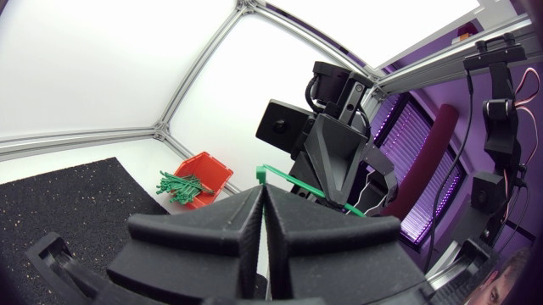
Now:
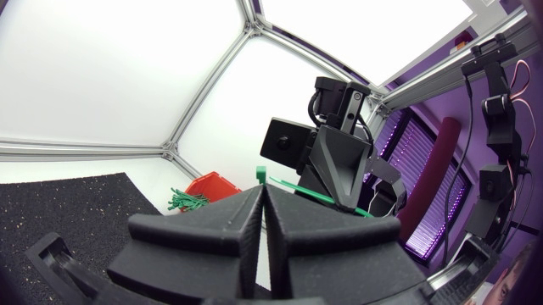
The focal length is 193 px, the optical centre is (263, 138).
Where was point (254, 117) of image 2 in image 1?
[249, 96]
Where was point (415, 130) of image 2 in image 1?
[412, 113]
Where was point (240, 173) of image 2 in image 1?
[232, 153]
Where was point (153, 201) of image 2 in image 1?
[144, 184]
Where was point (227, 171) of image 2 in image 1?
[219, 150]
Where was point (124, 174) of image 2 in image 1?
[114, 158]
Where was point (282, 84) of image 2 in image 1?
[275, 62]
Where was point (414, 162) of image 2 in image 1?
[409, 146]
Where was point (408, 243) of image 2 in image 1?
[401, 227]
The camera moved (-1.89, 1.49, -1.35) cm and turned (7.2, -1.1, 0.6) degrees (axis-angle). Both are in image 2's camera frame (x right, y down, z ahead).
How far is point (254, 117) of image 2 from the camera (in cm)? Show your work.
Match in image 1: (249, 96)
Lens distortion: small
With the camera's turn undone = (249, 96) rotated by (-7.2, 1.1, -0.6) degrees = (253, 121)
Parallax in y = 121 - 117 = 4 px, too small to triangulate
Depth by eye ~ 83.7 cm
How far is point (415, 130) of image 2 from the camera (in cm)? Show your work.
Match in image 1: (412, 113)
Lens distortion: too large to triangulate
Depth by eye ~ 229.7 cm
